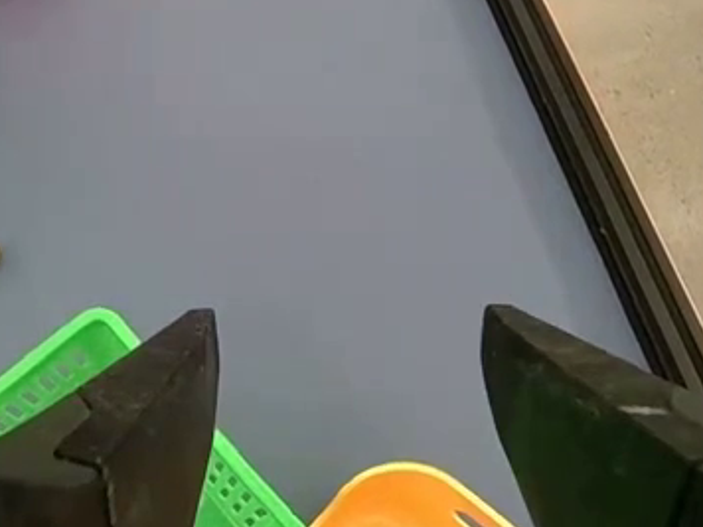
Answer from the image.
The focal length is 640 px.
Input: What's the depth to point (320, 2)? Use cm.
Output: about 36.1 cm
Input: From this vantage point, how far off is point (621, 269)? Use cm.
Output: about 31.7 cm
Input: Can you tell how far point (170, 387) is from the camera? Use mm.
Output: about 76 mm
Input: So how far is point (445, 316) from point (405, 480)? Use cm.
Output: about 9.4 cm
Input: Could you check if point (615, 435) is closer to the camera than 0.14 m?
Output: yes
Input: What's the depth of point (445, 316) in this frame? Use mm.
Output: about 301 mm
